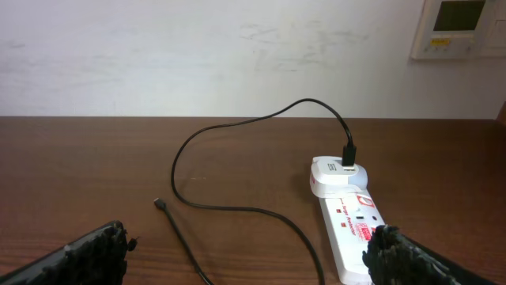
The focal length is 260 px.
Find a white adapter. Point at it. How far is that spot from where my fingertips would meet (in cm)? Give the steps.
Where the fingertips would meet: pixel (250, 236), depth ≈ 9.5 cm
White adapter: pixel (352, 217), depth ≈ 30.0 cm
Forward = object depth - fingertip depth = 30.0 - 9.5 = 20.5 cm
Right of the fingertips ≈ 11.9 cm
Down from the fingertips ≈ 5.4 cm
Straight-line distance = √(forward² + right² + down²) = √(20.5² + 11.9² + 5.4²) = 24.3 cm
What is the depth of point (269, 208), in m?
0.351
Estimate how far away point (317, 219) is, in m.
0.330
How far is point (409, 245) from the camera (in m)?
0.074
